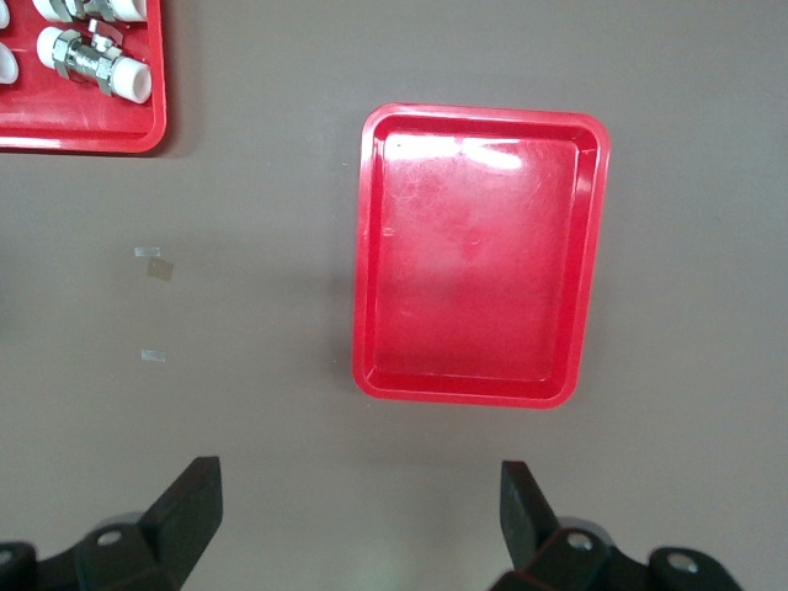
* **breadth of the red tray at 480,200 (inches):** 10.3
